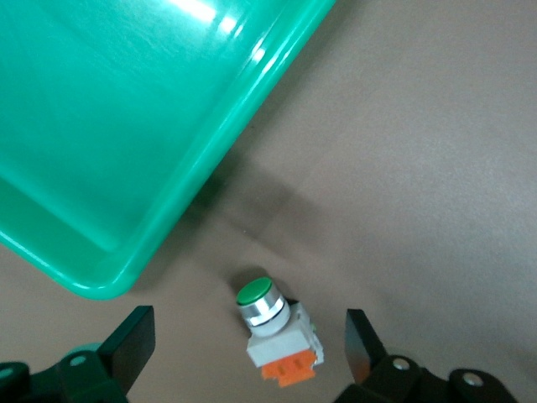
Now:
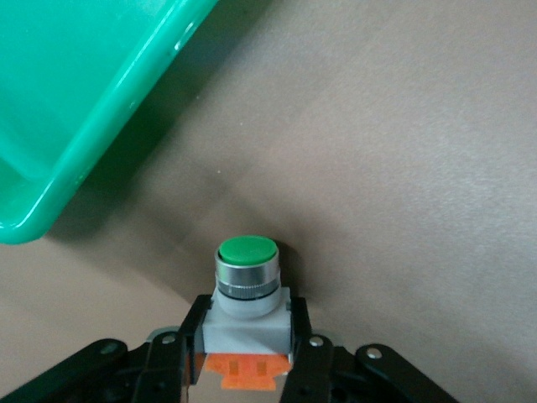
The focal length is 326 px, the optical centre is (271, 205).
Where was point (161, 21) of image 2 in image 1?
[205, 149]
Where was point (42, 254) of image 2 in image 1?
[117, 302]
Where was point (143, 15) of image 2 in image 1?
[185, 135]
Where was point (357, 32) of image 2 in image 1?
[329, 133]
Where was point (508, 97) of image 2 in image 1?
[434, 164]
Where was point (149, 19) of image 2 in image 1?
[190, 137]
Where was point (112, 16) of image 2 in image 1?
[163, 137]
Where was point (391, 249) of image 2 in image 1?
[373, 271]
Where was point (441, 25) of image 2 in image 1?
[384, 124]
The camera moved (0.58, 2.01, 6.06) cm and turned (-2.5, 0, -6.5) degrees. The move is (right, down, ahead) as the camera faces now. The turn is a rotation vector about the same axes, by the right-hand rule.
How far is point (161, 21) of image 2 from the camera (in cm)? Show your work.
Same point in image 1: (205, 149)
Lens distortion: small
Corrected for the turn = (205, 149) rotated by (2.5, 0, 6.5) degrees = (212, 127)
Parallax in y = 127 - 21 = 106 px
Pixels from centre = 127 - 205 = -78 px
Depth = (focal length * move down - pixels from centre * move ahead) / parallax = (326 * 2.01 - (-78) * 6.06) / 106 = (655.26 - (-472.68)) / 106 = 1127.94 / 106 = 10.6 cm
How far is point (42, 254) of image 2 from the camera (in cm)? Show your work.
Same point in image 1: (117, 302)
Lens distortion: small
Corrected for the turn = (117, 302) rotated by (2.5, 0, 6.5) degrees = (110, 269)
Parallax in x = 110 - 42 = 68 px
Pixels from centre = 110 - 271 = -161 px
Depth = (focal length * move right - pixels from centre * move ahead) / parallax = (326 * 0.58 - (-161) * 6.06) / 68 = (189.08 - (-975.66)) / 68 = 1164.74 / 68 = 17.1 cm
